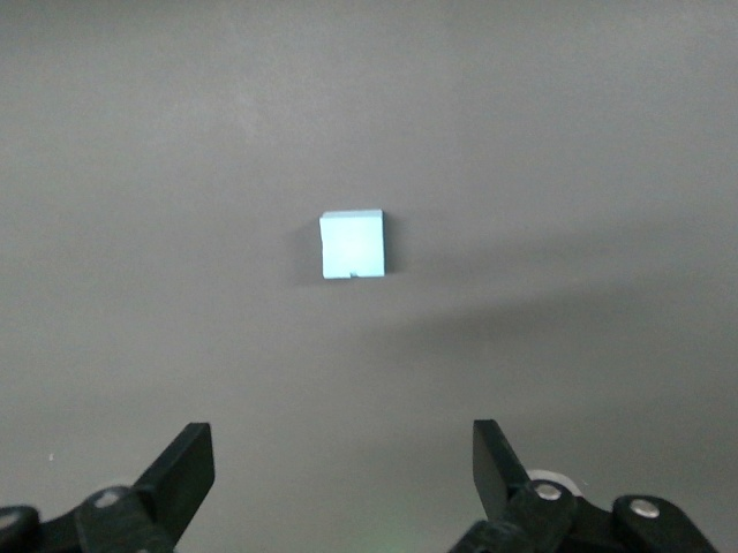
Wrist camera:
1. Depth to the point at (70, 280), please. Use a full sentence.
The depth at the point at (70, 280) is 50.8 centimeters.
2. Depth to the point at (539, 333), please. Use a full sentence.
The depth at the point at (539, 333) is 52.2 centimeters.
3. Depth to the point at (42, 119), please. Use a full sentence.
The depth at the point at (42, 119) is 46.5 centimeters.
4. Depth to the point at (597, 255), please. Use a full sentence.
The depth at the point at (597, 255) is 49.9 centimeters.
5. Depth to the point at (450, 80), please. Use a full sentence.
The depth at the point at (450, 80) is 45.4 centimeters.
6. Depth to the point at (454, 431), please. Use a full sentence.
The depth at the point at (454, 431) is 55.4 centimeters.
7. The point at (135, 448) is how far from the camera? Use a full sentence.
In camera coordinates, the point at (135, 448) has a depth of 56.2 centimeters.
